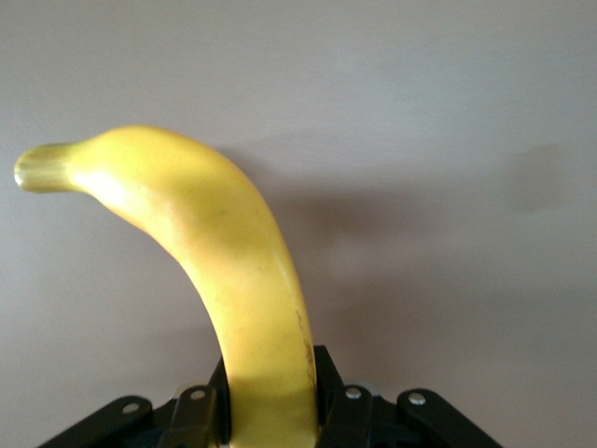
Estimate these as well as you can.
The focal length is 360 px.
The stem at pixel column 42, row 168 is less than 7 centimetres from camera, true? no
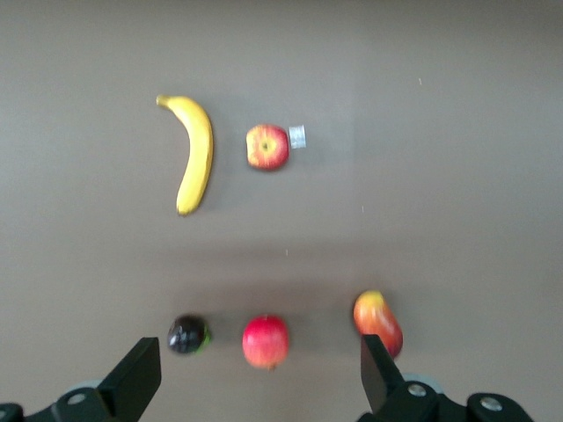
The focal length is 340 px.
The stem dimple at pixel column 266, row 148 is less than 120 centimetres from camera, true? yes
